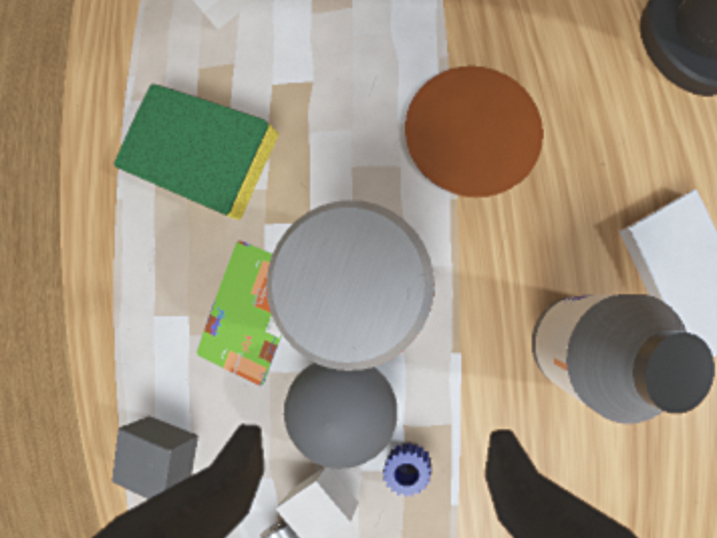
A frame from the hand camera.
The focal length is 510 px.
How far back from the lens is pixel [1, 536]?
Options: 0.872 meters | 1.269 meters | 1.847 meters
1.269 meters
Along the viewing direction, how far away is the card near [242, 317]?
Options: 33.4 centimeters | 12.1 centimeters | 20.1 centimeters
33.4 centimeters
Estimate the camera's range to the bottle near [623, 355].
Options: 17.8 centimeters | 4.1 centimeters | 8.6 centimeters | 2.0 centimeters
17.8 centimeters
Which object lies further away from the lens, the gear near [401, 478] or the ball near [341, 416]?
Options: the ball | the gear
the gear
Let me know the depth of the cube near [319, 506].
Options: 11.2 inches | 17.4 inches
11.2 inches
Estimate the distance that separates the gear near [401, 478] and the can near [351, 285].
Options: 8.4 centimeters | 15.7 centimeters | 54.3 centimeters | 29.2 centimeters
15.7 centimeters
